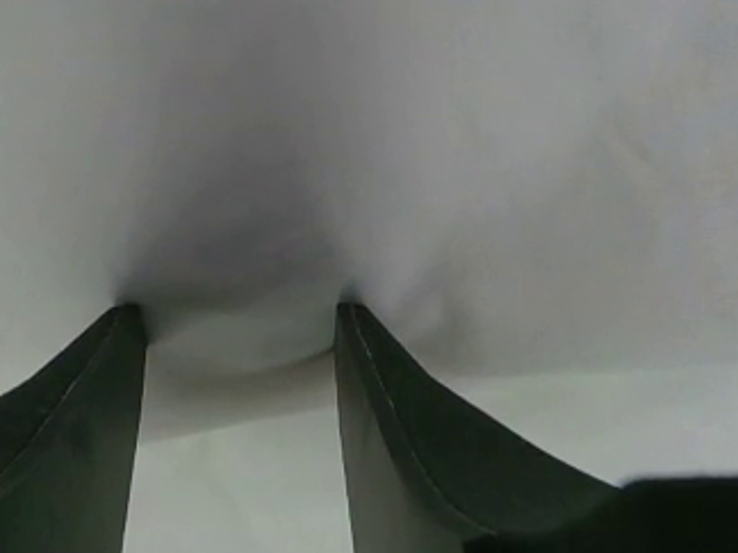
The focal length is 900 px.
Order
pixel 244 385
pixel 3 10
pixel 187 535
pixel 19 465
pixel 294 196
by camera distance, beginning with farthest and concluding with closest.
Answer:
pixel 187 535
pixel 244 385
pixel 294 196
pixel 3 10
pixel 19 465

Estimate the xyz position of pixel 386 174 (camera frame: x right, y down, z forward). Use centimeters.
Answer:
(0.2, -1.5, 13.4)

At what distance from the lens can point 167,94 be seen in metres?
0.121

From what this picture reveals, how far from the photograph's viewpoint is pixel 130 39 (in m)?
0.115

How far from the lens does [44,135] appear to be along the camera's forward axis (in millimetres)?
123

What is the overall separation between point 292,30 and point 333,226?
0.033 meters

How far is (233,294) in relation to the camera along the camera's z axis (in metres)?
0.145

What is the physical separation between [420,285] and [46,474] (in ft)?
0.252

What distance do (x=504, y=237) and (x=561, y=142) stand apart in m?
0.018

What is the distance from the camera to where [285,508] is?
7.15 inches

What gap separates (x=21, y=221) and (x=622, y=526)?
0.114 m

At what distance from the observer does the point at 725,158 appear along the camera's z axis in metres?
0.140

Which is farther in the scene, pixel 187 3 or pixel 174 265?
pixel 174 265

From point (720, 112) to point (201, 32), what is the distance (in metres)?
0.076

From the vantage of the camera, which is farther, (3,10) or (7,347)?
(7,347)

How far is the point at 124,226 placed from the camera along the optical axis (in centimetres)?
13.4

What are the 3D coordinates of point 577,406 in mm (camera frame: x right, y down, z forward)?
(38, 24, 171)

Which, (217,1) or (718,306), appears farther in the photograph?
(718,306)

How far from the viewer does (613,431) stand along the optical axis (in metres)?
0.176

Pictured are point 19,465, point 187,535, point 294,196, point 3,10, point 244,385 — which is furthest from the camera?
point 187,535

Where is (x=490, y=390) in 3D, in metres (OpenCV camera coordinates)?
(0.021, 0.020, 0.167)

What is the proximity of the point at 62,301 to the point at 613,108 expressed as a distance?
0.090m

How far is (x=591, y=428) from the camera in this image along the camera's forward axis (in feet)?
0.577
